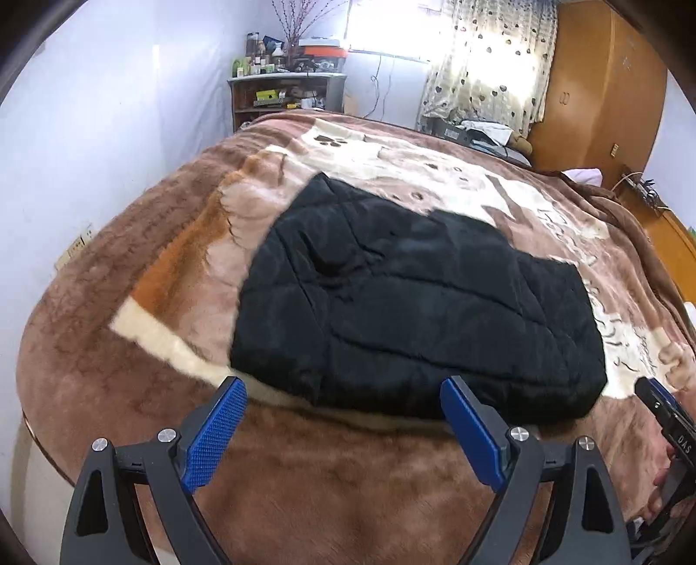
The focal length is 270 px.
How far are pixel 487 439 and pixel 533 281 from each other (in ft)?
1.102

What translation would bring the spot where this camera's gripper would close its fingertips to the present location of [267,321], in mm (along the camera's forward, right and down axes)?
(121, -75, -17)

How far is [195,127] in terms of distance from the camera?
45.13 inches

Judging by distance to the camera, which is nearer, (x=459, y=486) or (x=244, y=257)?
(x=459, y=486)

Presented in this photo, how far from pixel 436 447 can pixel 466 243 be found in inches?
9.49

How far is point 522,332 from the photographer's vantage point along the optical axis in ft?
0.822

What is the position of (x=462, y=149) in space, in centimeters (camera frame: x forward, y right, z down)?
(102.2, 55.0, -72.9)

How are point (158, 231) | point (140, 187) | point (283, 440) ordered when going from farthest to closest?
1. point (140, 187)
2. point (158, 231)
3. point (283, 440)

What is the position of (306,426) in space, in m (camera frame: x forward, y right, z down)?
(0.272, -0.043, 0.135)

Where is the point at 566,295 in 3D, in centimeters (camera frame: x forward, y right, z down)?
(29.8, 32.9, -1.2)

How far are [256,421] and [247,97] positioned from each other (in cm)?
204.8

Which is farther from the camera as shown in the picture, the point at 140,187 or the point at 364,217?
the point at 140,187

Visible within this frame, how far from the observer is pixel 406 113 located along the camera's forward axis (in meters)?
1.630

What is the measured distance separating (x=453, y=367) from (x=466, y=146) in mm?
1303

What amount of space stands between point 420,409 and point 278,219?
0.263 m

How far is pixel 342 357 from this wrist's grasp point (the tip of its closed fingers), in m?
0.124

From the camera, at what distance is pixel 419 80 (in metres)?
1.384

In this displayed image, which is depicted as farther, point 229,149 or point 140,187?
point 140,187

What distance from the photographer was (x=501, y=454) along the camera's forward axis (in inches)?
2.45

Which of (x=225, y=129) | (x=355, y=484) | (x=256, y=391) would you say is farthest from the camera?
(x=225, y=129)

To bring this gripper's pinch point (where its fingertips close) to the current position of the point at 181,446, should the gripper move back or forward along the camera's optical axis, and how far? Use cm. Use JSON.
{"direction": "back", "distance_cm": 6.7}

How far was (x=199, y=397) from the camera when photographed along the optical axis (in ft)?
0.852

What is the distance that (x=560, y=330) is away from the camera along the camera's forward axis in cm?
27.4

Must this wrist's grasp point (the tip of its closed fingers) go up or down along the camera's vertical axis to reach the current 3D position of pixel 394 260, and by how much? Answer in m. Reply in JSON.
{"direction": "up", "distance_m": 0.083}

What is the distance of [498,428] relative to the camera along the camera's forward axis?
7.3 centimetres

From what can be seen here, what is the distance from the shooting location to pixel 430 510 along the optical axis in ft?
0.679

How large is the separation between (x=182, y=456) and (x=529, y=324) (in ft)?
1.093
